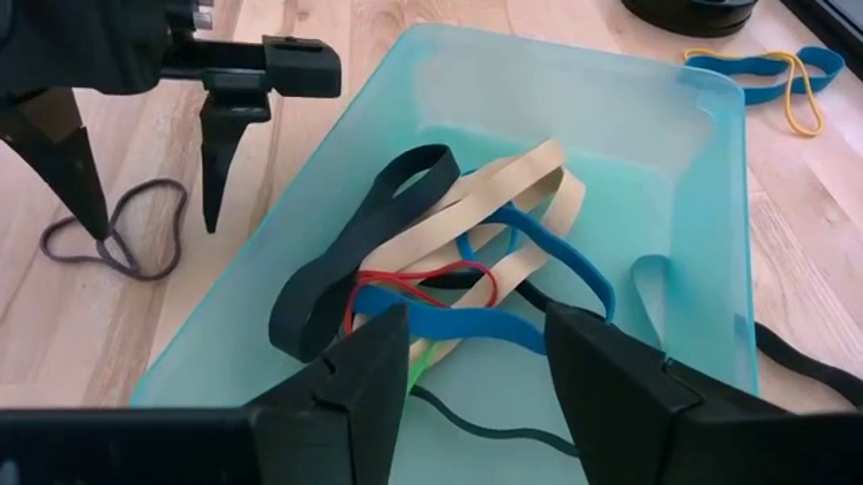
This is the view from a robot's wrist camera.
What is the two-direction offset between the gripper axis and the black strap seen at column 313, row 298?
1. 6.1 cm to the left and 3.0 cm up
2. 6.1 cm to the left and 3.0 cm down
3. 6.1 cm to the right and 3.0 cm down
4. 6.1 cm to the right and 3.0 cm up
2.
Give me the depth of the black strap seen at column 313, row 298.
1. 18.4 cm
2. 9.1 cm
1.
